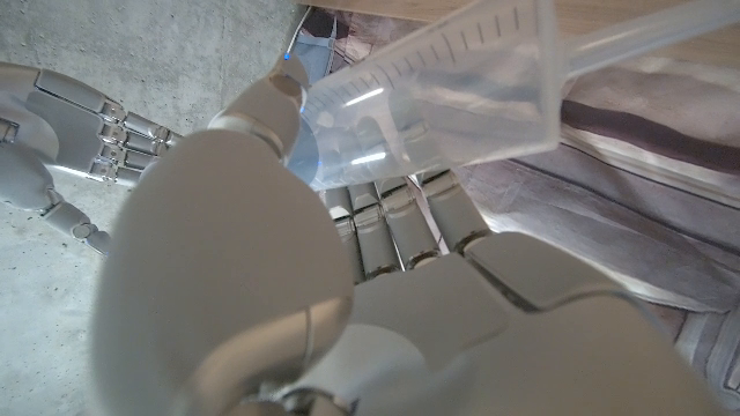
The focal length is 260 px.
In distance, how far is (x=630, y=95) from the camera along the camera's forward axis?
38.2 centimetres

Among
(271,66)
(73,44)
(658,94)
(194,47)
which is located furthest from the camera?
(271,66)

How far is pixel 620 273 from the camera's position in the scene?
1.287ft

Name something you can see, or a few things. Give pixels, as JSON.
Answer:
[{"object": "syringe", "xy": [464, 80]}]

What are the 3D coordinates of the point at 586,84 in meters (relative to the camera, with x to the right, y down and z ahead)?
(0.354, -0.189, 0.412)

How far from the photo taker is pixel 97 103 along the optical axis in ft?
0.903

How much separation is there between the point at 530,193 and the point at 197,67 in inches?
34.84

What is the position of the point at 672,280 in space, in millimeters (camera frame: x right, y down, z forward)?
(443, 88, 373)

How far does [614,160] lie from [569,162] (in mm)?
58

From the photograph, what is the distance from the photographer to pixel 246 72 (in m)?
0.823

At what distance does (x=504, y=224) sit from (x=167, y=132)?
1.736 feet

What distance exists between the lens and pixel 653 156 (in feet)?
1.244

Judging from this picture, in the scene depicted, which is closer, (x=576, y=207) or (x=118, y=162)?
(x=118, y=162)

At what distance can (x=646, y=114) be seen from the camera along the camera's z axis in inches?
14.76

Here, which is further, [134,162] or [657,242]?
[657,242]

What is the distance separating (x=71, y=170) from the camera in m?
0.269

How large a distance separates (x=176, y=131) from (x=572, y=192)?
976 millimetres

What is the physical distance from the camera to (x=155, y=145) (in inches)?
12.46
